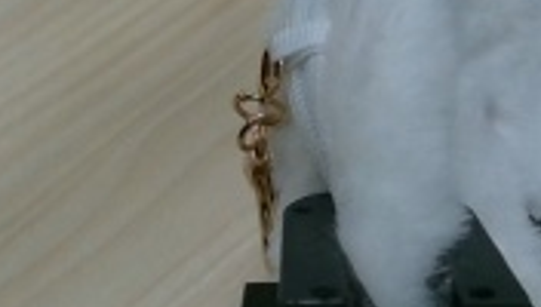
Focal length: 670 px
nearer to lens (the surface at <225, 173> / the surface at <23, 1>) = surface at <225, 173>
direct distance the surface at <96, 136>–the surface at <146, 7> (inches) = 2.0
excess range of the surface at <533, 72> relative to the surface at <465, 296> (inches) = 2.4
the surface at <146, 7> camera range (inches) = 9.1
nearer item, the surface at <265, 148> vs the surface at <96, 136> = surface at <265, 148>
direct distance the surface at <465, 296>–the surface at <265, 148> (inches) = 3.5
